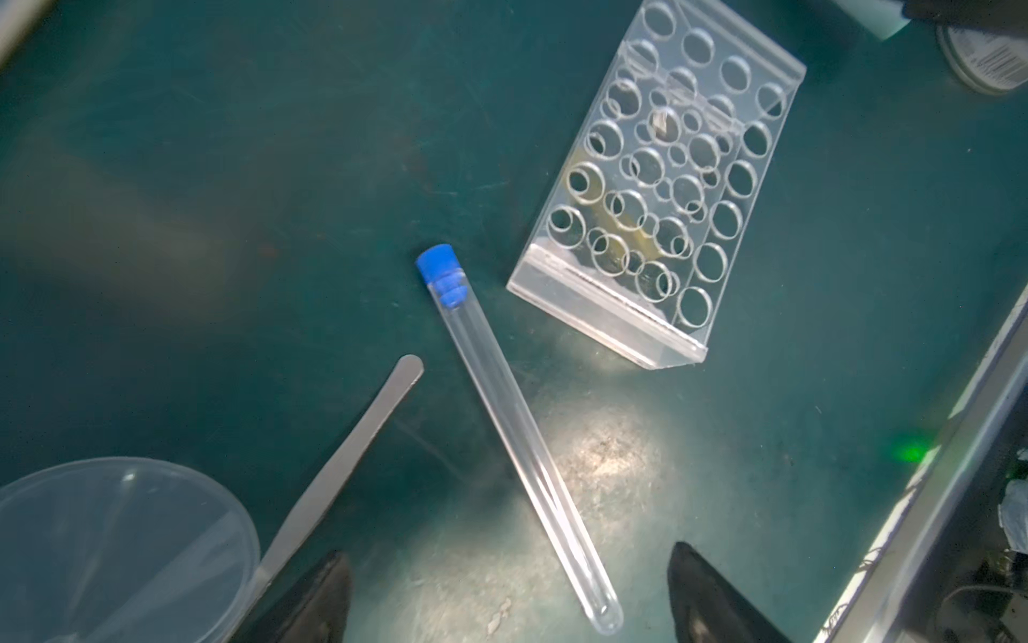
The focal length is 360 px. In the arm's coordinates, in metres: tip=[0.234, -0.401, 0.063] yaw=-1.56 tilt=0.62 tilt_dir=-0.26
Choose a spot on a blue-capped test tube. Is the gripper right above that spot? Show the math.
Blue-capped test tube: at (517, 434)
Where the gripper would land: (479, 499)
Gap right in the picture ≈ 0.015 m
Gap up in the picture ≈ 0.024 m
Picture right, in the arm's axes = (cos(yaw), sin(yaw)) = (cos(-1.56), sin(-1.56)) = (0.011, -1.000)
Picture up, in the arm's axes = (-sin(yaw), cos(yaw)) = (1.000, 0.011)
Move = gap right × picture right + gap up × picture up = 0.015 × (0.011, -1.000) + 0.024 × (1.000, 0.011) = (0.024, -0.015) m
Target = tip + move = (0.234, -0.401) + (0.024, -0.015) = (0.258, -0.416) m
Distance to move = √(0.024² + (-0.015)²) = 0.028 m
Lined up (within 0.02 m)? 0.028 ≥ 0.02, so no
